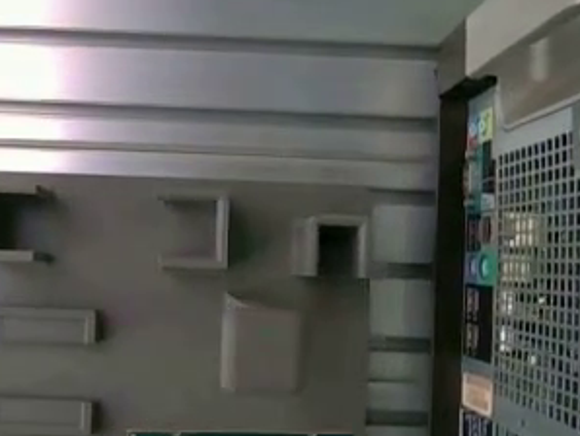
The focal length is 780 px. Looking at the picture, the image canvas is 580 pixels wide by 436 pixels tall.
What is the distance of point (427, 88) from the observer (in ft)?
1.430

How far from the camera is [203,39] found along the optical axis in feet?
1.384

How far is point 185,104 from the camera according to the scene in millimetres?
419

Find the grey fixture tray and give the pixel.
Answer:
(160, 351)

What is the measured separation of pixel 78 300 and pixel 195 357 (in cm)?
6.9

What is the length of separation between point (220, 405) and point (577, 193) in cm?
20.6

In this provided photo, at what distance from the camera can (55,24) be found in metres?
0.412

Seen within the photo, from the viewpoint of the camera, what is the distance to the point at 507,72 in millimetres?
367

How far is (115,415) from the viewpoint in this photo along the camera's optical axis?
397 mm

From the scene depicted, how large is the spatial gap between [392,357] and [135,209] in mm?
160

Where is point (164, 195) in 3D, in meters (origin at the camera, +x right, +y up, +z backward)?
(-0.061, 0.011, -0.373)

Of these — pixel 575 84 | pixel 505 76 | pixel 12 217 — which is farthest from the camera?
pixel 12 217

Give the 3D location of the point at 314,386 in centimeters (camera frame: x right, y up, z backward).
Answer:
(1.2, -8.9, -41.2)

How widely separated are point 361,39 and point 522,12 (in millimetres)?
127

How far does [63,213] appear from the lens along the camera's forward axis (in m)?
0.400

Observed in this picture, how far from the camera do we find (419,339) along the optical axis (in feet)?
1.403

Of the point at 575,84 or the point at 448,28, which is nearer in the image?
the point at 575,84

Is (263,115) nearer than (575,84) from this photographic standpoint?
No
